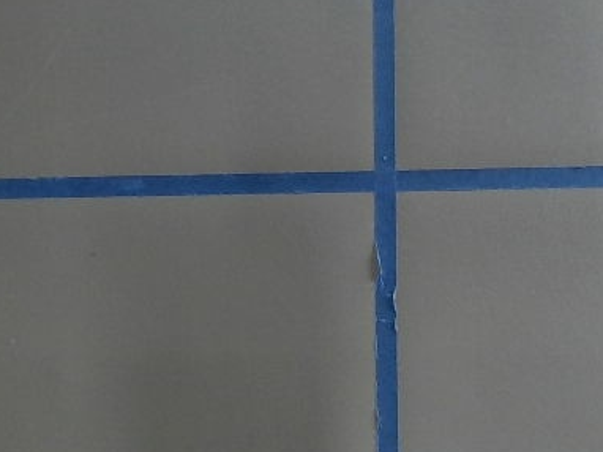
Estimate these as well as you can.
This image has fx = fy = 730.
the surface at (534, 429) distance from viewpoint = 325 mm
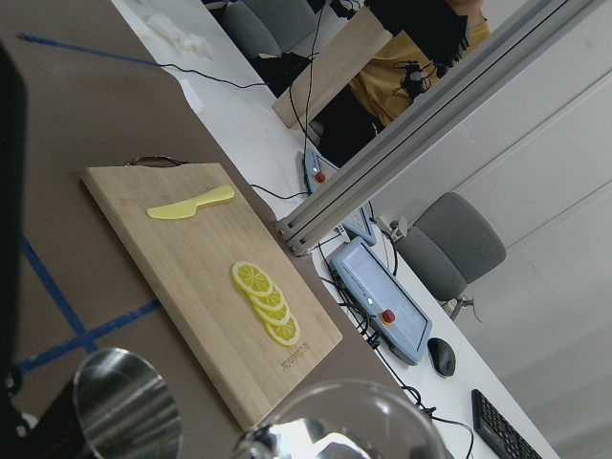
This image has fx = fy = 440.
the surface at (335, 350) distance from viewpoint = 633 mm
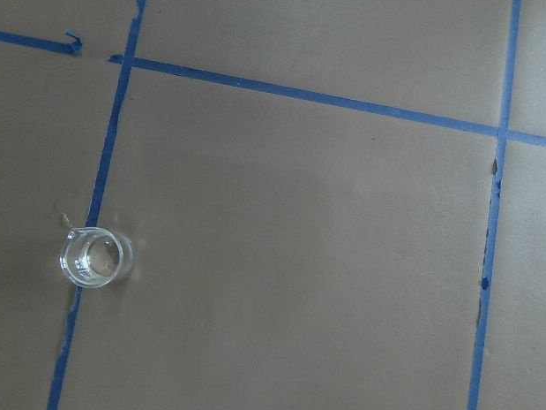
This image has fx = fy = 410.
the surface at (425, 248) distance from viewpoint = 422 mm
